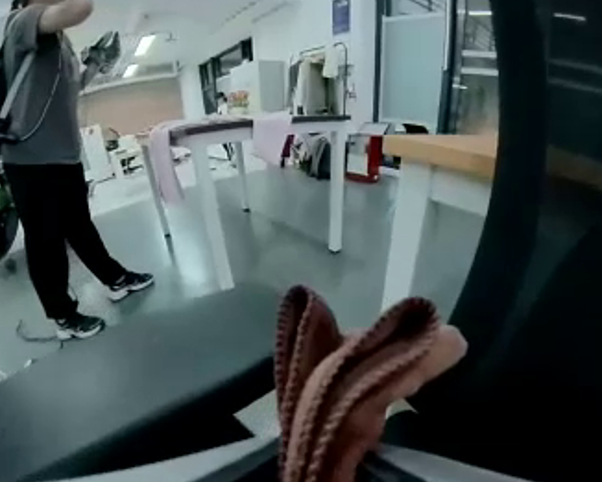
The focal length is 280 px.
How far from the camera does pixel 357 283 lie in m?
1.344

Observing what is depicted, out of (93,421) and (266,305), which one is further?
(266,305)

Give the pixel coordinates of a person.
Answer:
(50, 137)

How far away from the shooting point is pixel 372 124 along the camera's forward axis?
3054mm

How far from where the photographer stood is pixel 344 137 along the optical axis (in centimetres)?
137.8

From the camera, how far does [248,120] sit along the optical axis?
104.1 cm

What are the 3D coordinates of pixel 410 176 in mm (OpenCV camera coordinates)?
(145, -90, 363)

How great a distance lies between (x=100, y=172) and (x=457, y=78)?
6.761 meters

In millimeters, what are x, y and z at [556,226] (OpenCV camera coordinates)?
(185, -20, 163)

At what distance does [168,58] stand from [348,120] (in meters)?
6.700

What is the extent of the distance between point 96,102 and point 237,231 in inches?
241.41

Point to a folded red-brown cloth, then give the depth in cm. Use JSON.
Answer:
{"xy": [329, 397], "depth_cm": 7.9}

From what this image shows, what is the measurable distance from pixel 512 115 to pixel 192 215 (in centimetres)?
252.1

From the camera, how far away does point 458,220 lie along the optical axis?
2.062m

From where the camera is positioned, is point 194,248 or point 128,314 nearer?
point 128,314

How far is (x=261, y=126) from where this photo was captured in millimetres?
1062

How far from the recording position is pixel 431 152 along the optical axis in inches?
12.33

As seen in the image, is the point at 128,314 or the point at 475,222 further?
the point at 475,222

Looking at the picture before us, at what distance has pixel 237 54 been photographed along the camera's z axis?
5064mm
